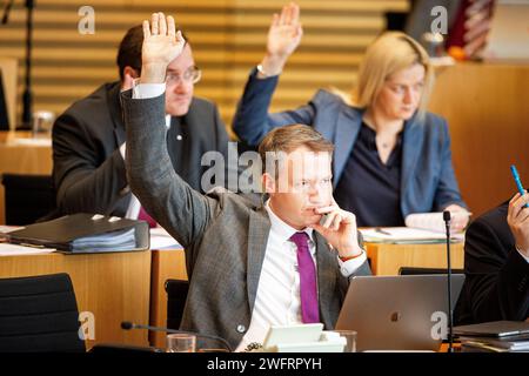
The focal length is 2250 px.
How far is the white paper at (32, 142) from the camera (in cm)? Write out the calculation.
Edges: (9, 141), (51, 142)
Real size parallel to the image plane ≈ 23.0 cm
Size in pixels = sqrt((51 - 9)^2 + (142 - 141)^2) = 42 px
Distance = focal length * real size / size in pixels = 2250 * 23.0 / 42 = 1232.1 cm
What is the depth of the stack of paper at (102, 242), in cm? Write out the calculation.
Edges: (70, 250), (135, 238)
Real size parallel to the image plane ≈ 22.7 cm
Size in pixels = sqrt((135 - 70)^2 + (250 - 238)^2) = 66 px
Distance = focal length * real size / size in pixels = 2250 * 22.7 / 66 = 773.9 cm
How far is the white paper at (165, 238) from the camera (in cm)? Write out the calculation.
Edges: (150, 246), (181, 246)
Real size parallel to the image plane ≈ 11.9 cm
Size in pixels = 181 - 150 = 31 px
Distance = focal length * real size / size in pixels = 2250 * 11.9 / 31 = 863.7 cm
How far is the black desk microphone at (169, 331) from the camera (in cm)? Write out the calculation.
Edges: (121, 322), (230, 345)
Real size parallel to the image plane ≈ 26.4 cm
Size in pixels = sqrt((230 - 121)^2 + (345 - 322)^2) = 111 px
Distance = focal length * real size / size in pixels = 2250 * 26.4 / 111 = 535.1 cm
